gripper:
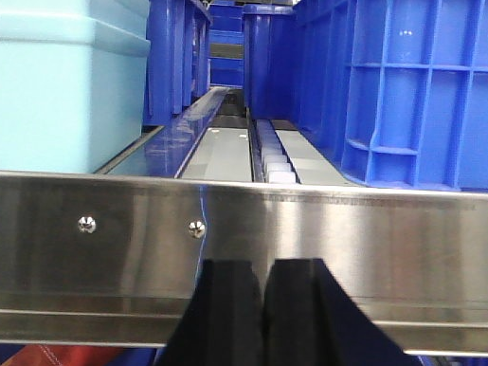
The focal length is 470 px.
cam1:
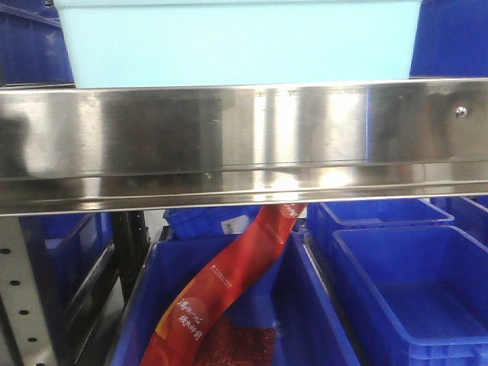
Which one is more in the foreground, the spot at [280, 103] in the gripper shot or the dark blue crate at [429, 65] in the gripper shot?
the dark blue crate at [429, 65] in the gripper shot
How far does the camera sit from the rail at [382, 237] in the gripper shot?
about 0.244 metres
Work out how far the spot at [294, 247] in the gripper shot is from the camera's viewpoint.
about 0.246 metres
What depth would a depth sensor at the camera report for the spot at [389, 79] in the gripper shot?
about 0.288 metres
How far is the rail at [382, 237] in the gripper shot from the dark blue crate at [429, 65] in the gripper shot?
about 0.113 metres
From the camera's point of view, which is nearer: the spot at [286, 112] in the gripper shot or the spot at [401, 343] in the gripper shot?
the spot at [401, 343] in the gripper shot
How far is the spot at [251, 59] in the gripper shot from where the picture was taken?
about 0.731 metres
